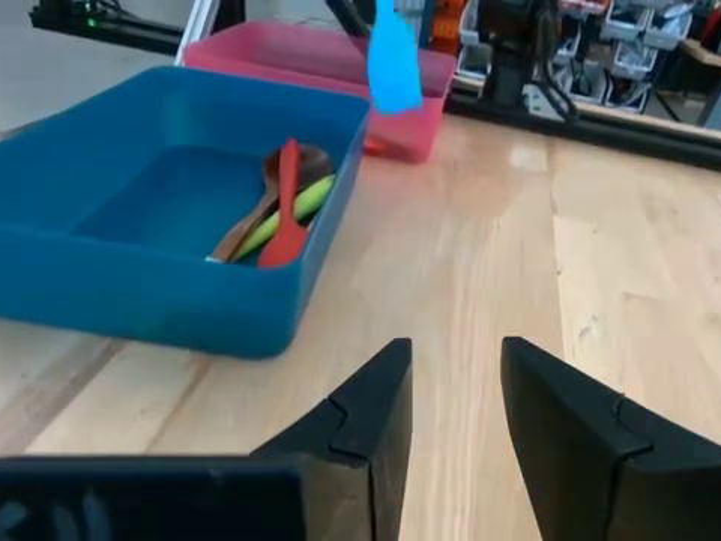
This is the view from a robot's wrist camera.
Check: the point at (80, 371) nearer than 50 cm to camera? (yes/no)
yes
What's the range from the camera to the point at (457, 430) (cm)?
It's about 23.3 cm away.
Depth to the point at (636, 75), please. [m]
Depth: 1.863 m.
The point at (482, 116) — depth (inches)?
About 23.3 in from the camera.
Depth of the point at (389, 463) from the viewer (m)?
Depth: 0.070 m.
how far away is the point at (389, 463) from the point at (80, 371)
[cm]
It comes to 22.2 cm.
